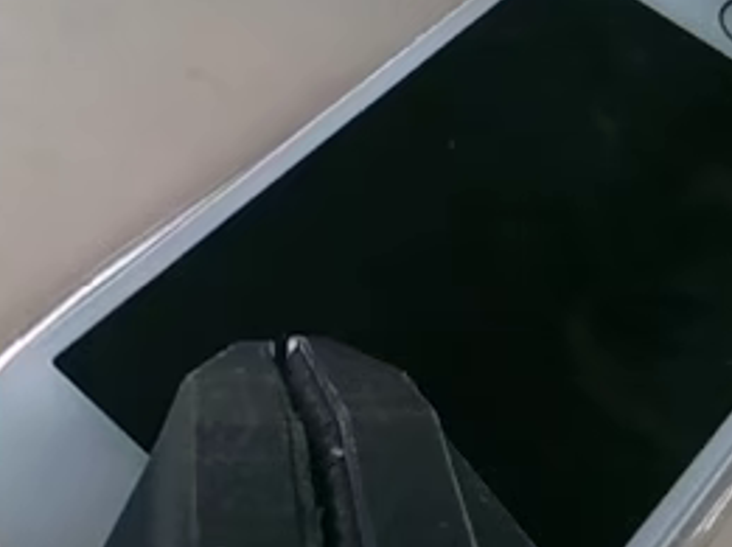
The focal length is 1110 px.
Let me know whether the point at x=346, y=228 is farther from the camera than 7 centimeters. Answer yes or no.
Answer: yes
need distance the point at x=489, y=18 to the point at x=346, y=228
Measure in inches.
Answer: 1.6 inches
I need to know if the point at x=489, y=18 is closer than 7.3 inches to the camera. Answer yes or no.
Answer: yes
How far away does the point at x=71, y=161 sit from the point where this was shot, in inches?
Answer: 4.8 inches
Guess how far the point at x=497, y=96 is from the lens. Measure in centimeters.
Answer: 13.9 centimeters
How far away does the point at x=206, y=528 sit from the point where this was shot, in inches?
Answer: 2.6 inches
